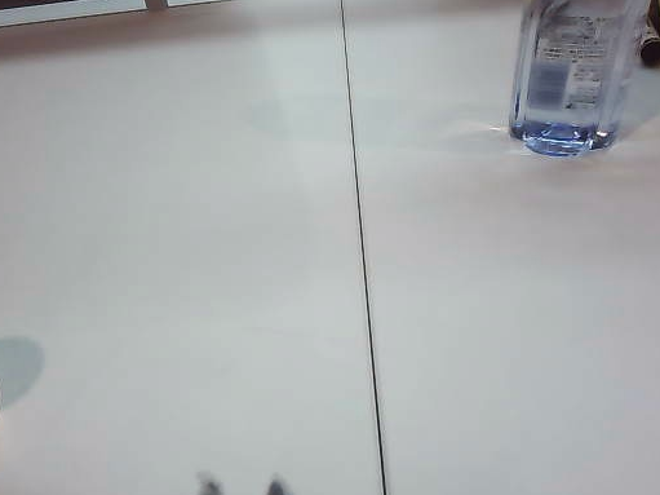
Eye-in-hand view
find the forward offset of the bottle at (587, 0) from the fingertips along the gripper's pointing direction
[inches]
10.3
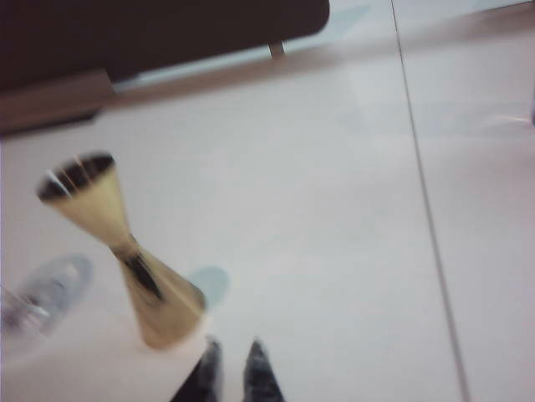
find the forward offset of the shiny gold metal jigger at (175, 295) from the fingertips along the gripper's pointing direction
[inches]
5.0
